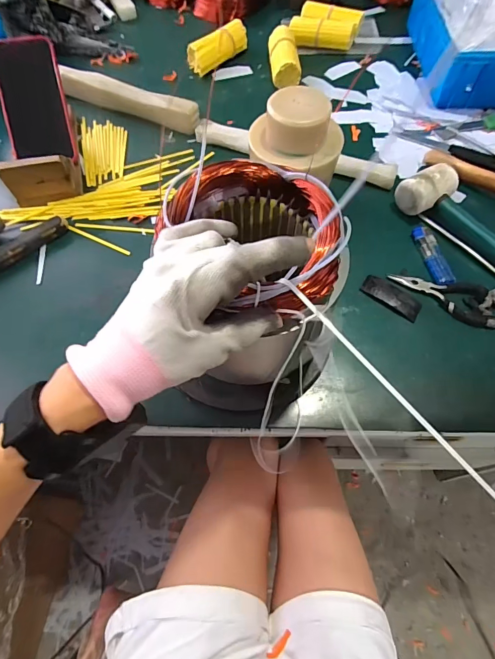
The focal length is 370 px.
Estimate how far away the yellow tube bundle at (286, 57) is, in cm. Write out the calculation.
Edge pixels: (278, 25), (288, 86)
True span ≈ 10.6 cm
Span in pixels = sqrt((288 - 278)^2 + (86 - 25)^2) = 62 px
Distance from the camera = focal length * true span / span in pixels = 370 * 10.6 / 62 = 63.3 cm
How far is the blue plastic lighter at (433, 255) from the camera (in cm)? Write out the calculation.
Edge pixels: (418, 226), (446, 285)
True span ≈ 8.2 cm
Span in pixels = sqrt((446 - 418)^2 + (285 - 226)^2) = 65 px
Distance from the camera = focal length * true span / span in pixels = 370 * 8.2 / 65 = 46.7 cm
